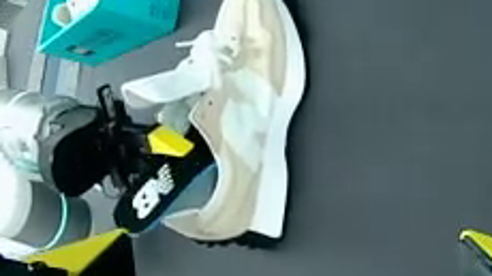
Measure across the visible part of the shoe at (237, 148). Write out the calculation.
Physical size ≈ 21.6 cm
Opposite edges: (201, 34), (265, 236)
Size in pixels = √((265 - 201)² + (236 - 34)²) = 212 px
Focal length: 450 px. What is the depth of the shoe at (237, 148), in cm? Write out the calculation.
Distance = focal length · physical size / size in pixels = 450 · 21.6 / 212 = 45.8 cm
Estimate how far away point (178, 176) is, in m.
0.419
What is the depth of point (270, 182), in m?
0.436
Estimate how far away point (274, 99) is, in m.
0.451
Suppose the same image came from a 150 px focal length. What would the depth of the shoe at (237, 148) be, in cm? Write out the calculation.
Distance = focal length · physical size / size in pixels = 150 · 21.6 / 212 = 15.3 cm
